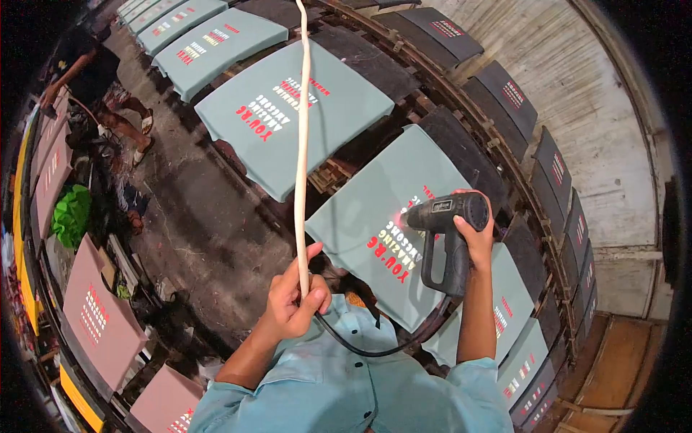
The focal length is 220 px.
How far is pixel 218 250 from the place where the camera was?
1.309 metres

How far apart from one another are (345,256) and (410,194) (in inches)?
9.19

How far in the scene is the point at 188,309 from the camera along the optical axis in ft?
4.003

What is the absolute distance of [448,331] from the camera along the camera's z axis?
0.546 m

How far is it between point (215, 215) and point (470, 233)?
1487mm

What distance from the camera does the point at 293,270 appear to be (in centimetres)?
22.1

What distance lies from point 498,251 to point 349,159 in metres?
0.629

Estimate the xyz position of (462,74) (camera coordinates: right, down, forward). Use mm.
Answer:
(1085, -1415, 1372)

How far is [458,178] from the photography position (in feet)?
1.927

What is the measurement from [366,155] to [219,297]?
4.117 feet

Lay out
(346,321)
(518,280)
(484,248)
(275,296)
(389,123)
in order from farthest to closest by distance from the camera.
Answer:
(389,123) → (518,280) → (346,321) → (484,248) → (275,296)

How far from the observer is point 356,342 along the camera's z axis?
1.050 ft

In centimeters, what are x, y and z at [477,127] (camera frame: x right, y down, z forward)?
(51.5, -39.9, 65.3)

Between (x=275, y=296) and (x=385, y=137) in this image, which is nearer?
(x=275, y=296)

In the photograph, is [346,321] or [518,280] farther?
[518,280]

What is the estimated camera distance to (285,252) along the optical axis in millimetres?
1393

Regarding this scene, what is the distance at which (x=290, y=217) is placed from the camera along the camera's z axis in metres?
1.385

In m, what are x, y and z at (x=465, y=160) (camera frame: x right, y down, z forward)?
(0.401, -0.231, 0.605)

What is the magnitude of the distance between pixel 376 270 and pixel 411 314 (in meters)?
0.159

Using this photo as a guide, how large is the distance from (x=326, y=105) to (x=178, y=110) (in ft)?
5.598

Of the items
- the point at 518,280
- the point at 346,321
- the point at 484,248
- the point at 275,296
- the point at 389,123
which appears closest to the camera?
the point at 275,296

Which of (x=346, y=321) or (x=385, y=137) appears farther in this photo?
(x=385, y=137)

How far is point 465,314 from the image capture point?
0.361 m
